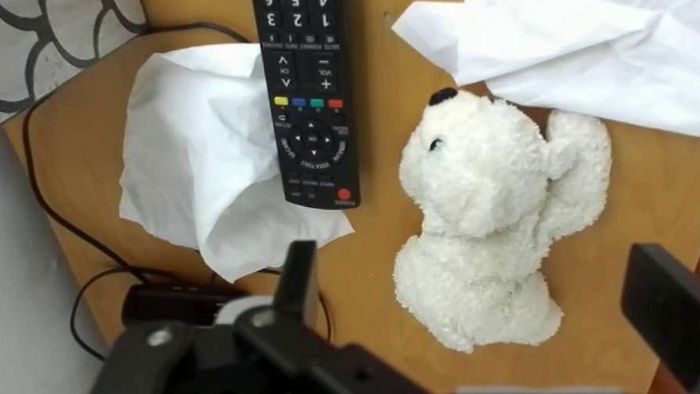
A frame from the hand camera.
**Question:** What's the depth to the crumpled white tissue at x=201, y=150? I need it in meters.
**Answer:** 0.323 m.

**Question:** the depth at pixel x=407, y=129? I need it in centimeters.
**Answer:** 34.6 cm.

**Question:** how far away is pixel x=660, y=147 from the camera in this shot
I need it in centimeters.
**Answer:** 31.7 cm.

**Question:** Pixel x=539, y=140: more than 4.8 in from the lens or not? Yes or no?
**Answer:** Yes.

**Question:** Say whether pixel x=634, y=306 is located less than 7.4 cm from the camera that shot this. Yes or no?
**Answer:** No.

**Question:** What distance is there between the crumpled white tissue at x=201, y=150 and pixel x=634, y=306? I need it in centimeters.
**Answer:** 24.1 cm.

